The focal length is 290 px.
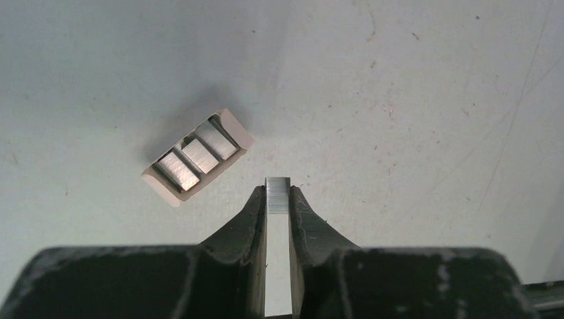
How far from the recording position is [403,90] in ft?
0.719

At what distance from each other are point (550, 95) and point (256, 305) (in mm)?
329

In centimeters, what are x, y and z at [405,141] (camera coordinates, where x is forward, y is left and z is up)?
(23.5, -9.9, 1.5)

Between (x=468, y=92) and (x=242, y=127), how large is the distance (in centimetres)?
18.7

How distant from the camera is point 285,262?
242mm

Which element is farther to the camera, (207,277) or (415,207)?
(415,207)

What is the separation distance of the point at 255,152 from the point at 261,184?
2.5 centimetres

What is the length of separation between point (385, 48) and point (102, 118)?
0.189 m

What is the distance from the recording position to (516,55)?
0.237 metres

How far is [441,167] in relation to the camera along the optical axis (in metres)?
0.254

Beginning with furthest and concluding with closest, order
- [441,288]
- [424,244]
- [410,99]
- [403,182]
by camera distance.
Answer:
1. [424,244]
2. [403,182]
3. [410,99]
4. [441,288]

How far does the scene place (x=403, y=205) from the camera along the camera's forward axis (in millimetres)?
256

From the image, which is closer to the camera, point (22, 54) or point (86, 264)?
point (86, 264)

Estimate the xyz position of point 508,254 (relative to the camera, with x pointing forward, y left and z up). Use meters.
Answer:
(0.322, -0.252, -0.106)

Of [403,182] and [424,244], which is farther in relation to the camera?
[424,244]

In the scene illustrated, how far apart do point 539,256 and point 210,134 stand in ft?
1.312

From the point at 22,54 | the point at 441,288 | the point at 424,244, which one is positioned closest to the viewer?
the point at 441,288

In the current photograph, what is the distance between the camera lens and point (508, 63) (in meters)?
0.238

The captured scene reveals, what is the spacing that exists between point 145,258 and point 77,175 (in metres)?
0.181

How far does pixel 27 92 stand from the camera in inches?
6.16

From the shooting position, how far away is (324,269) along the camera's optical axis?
0.041 m

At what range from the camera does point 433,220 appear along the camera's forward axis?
0.272 meters

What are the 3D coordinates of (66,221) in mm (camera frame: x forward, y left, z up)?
(183, 137, -39)
